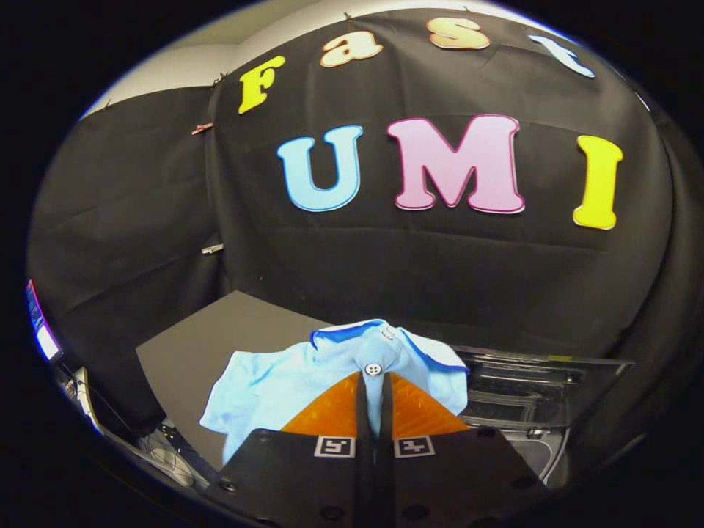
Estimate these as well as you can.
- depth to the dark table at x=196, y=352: 36.1 cm
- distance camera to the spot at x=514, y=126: 40.9 cm
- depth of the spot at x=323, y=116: 63.2 cm
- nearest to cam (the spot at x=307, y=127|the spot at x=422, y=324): the spot at x=307, y=127
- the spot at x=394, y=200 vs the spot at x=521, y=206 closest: the spot at x=521, y=206
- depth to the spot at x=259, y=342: 38.7 cm
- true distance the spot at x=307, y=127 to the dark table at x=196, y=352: 80.7 cm
